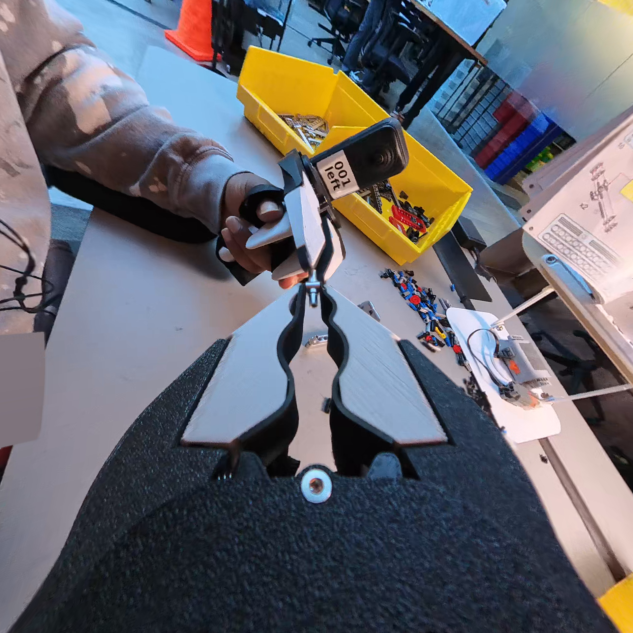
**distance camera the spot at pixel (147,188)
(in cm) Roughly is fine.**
28

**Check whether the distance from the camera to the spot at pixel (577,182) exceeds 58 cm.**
No

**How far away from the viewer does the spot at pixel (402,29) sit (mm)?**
2464

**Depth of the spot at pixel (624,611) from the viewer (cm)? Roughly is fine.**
26

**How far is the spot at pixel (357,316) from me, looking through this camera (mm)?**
109

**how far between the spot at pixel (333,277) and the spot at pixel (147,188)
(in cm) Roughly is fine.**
24

